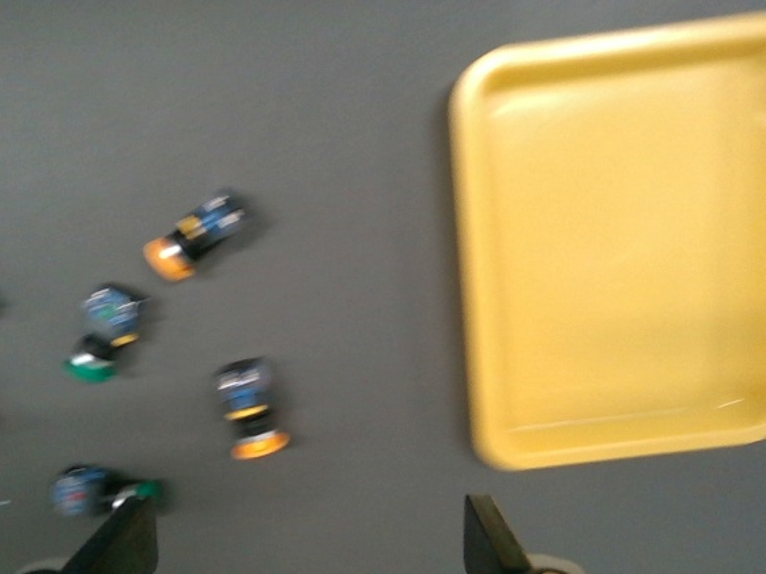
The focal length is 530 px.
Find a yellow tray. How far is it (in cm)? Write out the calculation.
Position in the image: (610, 150)
Endpoints: (605, 34), (634, 455)
Apparent size = sqrt((634 - 605)^2 + (455 - 34)^2) = 422 px
Physical size: about 33.6 cm
Depth = focal length * physical size / apparent size = 530 * 33.6 / 422 = 42.2 cm
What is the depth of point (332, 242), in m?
0.436
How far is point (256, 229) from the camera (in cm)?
43.5
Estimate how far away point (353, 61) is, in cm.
40.6
